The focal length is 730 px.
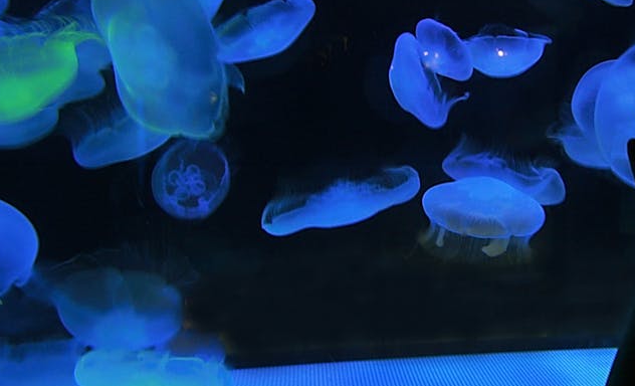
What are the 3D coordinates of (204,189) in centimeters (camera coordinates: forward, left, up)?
(301, 42, 2)

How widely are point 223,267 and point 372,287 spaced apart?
0.61 meters

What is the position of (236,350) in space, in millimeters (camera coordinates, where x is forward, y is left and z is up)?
(3214, 308, -643)

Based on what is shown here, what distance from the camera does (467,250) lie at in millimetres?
3130

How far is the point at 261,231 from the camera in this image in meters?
3.08

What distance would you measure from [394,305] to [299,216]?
0.58 metres

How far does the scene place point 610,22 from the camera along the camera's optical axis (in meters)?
2.89

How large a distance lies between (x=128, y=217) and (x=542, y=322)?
178cm

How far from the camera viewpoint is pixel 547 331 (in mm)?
3193

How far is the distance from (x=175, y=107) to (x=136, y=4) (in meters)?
0.39

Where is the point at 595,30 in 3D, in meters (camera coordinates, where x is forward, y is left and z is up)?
(2.89, -1.17, 0.69)

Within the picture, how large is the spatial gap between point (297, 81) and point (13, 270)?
3.96ft

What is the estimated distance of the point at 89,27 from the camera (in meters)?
2.80

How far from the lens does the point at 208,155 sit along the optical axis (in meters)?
2.99

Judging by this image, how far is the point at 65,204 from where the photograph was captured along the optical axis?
300cm

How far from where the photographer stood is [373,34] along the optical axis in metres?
2.89

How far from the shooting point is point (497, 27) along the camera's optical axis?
2.88 m

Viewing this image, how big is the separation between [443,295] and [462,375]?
37cm
